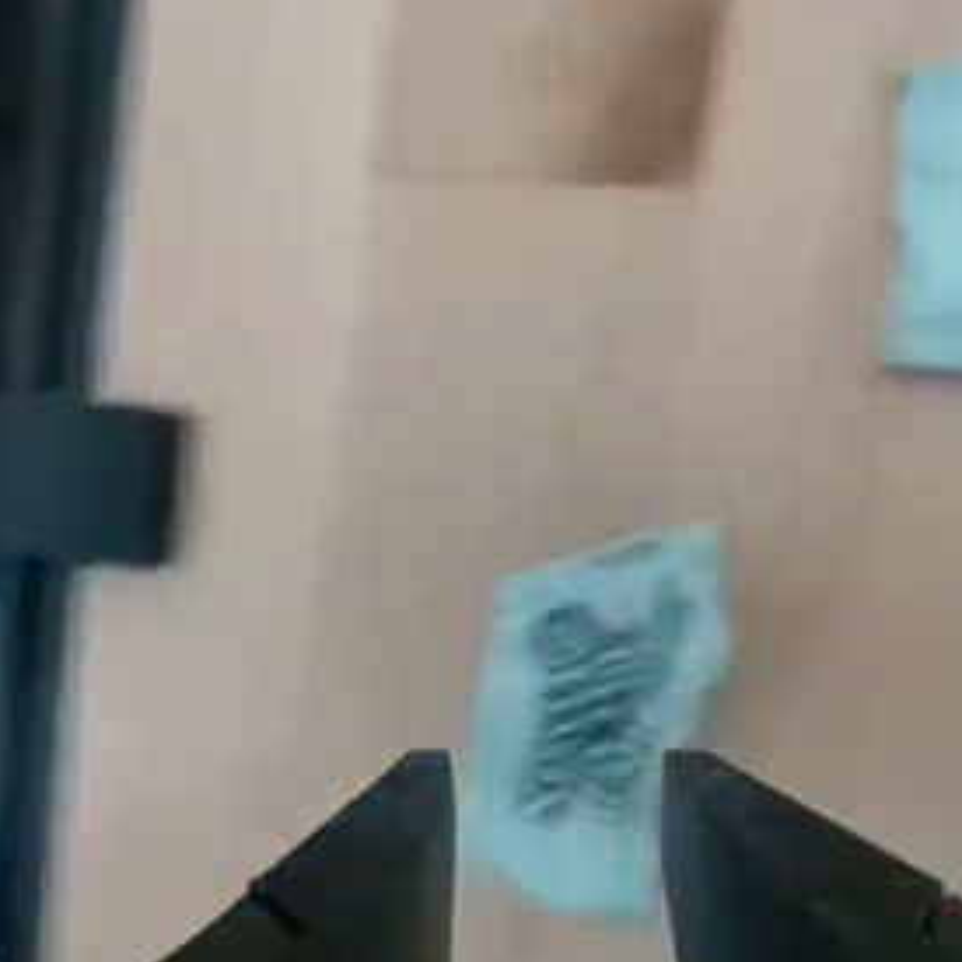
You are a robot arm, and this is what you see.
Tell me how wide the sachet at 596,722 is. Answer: 2.9 centimeters.
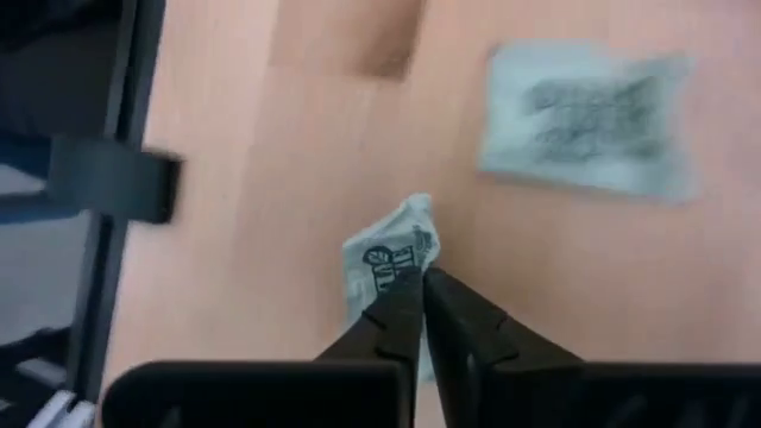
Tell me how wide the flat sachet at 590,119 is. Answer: 4.8 centimeters.
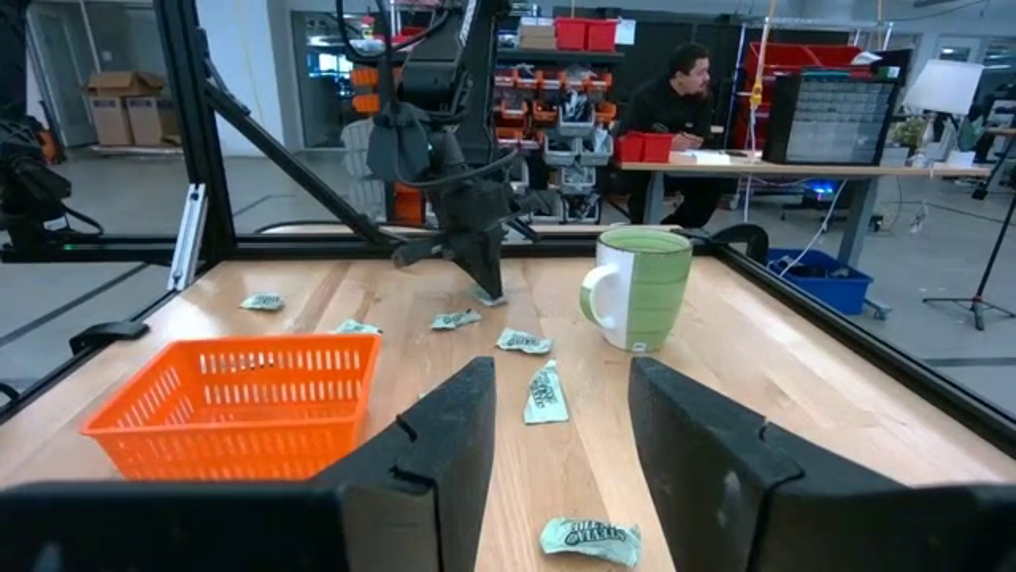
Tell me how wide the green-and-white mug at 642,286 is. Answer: 9.1 centimeters.
